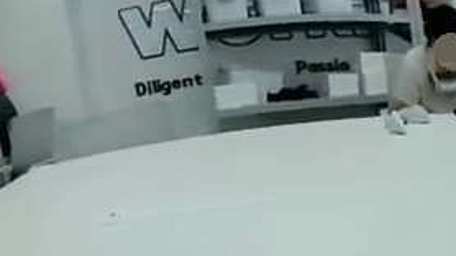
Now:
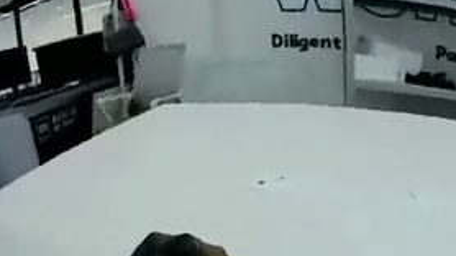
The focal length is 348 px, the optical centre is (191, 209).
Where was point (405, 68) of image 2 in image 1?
[266, 88]
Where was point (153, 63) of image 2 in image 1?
[25, 131]
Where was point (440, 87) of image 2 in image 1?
[303, 99]
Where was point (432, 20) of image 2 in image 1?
[288, 38]
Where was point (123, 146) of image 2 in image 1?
out of view
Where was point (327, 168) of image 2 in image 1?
[174, 191]
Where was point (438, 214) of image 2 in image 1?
[279, 202]
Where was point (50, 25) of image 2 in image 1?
out of view
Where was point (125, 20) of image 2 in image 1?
out of view
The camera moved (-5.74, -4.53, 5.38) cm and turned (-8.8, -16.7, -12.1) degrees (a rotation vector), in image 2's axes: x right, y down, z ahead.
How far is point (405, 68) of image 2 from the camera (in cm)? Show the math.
In image 1: (266, 88)
Lens distortion: too large to triangulate
Depth by eye ~ 177.1 cm
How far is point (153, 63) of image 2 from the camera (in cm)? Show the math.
In image 1: (25, 131)
Lens distortion: too large to triangulate
Depth by eye ~ 232.8 cm
